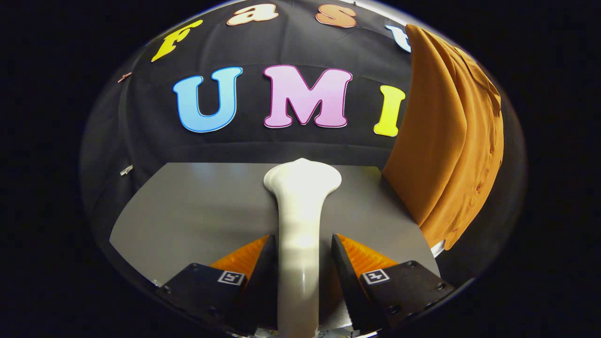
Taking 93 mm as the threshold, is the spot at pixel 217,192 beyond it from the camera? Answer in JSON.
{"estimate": true}
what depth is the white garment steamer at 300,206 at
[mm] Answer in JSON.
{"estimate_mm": 160}
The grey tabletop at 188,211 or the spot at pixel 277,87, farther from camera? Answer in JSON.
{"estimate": "spot at pixel 277,87"}
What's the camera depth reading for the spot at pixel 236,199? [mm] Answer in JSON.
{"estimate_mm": 208}
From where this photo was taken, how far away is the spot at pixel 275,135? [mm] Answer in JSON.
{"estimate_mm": 605}
